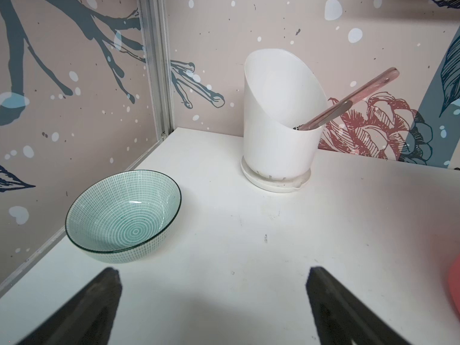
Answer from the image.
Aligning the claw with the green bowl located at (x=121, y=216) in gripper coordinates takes 4.5 inches to the left and 3.2 inches down.
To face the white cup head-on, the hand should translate 4.6 inches to the right and 0.9 inches up.
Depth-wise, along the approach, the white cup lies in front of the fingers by 11.0 inches.
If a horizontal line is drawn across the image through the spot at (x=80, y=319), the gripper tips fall above it.
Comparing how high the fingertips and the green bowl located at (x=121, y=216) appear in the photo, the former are lower.
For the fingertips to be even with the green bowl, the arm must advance 5.2 inches.
